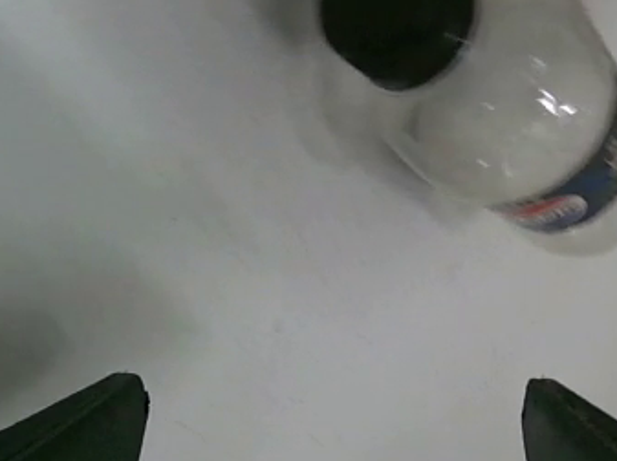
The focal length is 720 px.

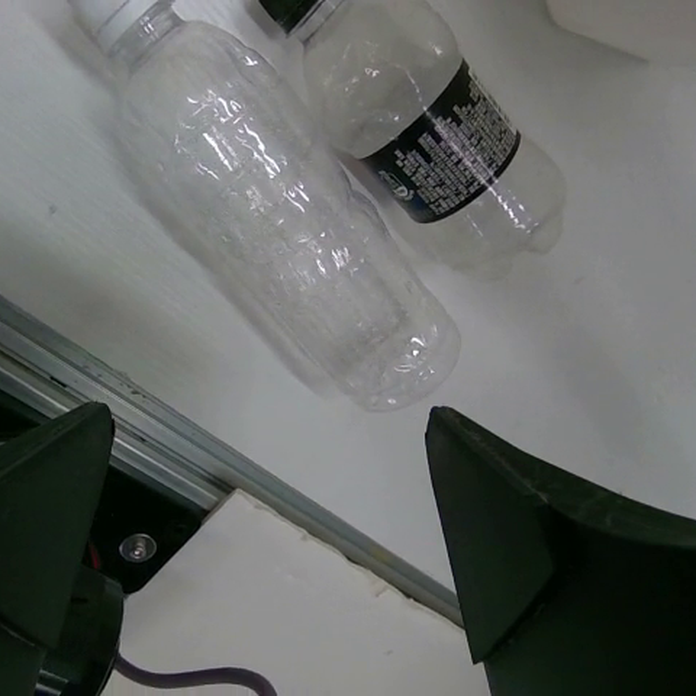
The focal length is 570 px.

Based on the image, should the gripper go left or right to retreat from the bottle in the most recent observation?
right
